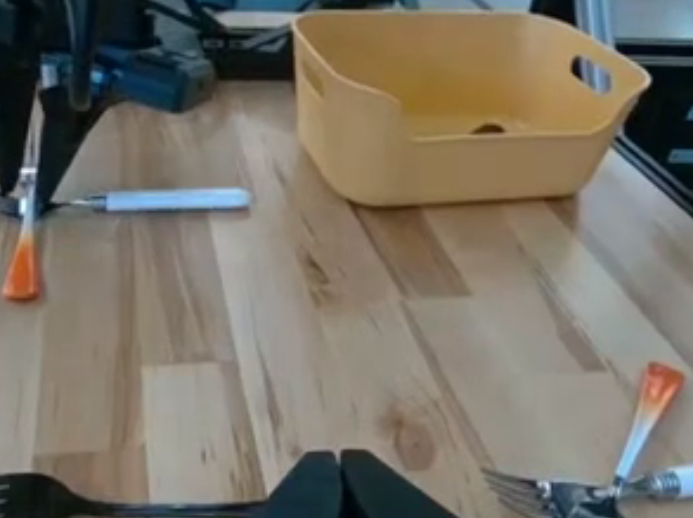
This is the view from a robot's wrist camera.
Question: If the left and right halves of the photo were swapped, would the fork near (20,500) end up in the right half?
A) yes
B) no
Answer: A)

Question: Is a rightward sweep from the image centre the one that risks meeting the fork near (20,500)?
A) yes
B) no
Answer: B)

